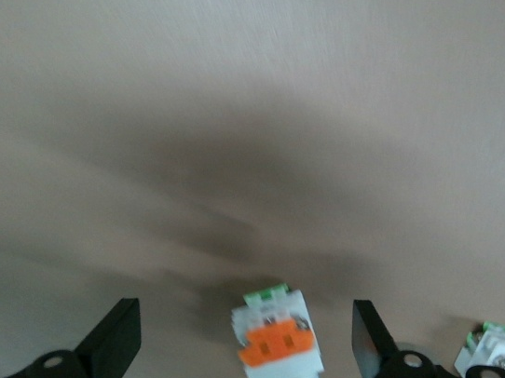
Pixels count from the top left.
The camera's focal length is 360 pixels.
### Sideways, where's the white-bodied button at [277, 340] compared to the fingertips?
Right: 14mm

### what depth is the white-bodied button at [277, 340] at
172mm

### In the gripper frame, how far must I translate up or down so I'm aligned with the white-bodied button at [277, 340]?
Down: 19mm

